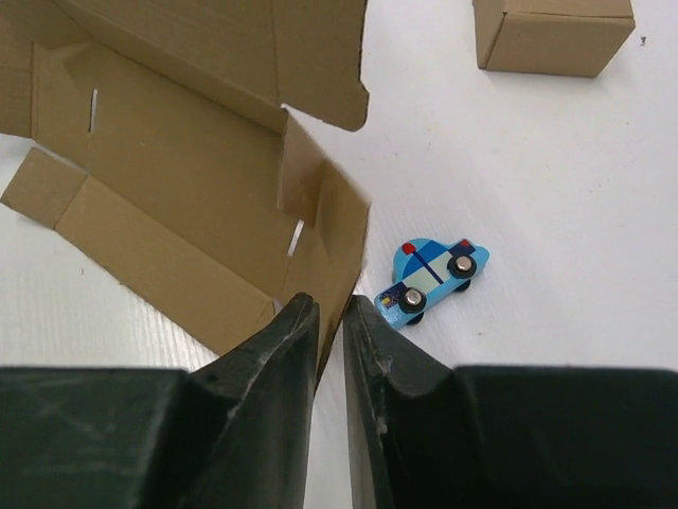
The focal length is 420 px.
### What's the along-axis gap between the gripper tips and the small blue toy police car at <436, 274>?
0.073 m

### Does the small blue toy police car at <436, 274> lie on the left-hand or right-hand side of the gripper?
right

